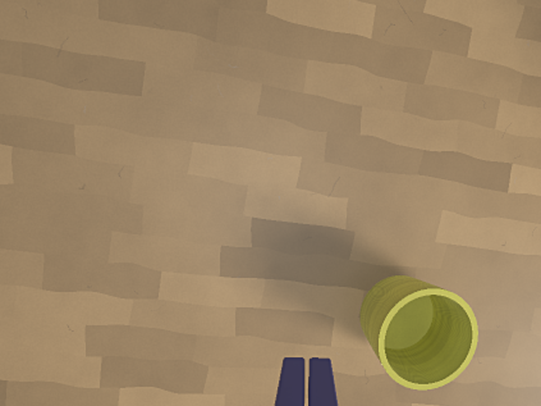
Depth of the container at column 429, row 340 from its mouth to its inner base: 36 millimeters
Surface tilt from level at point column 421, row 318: 0 degrees
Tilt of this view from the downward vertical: 8 degrees
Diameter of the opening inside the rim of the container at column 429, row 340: 44 millimeters
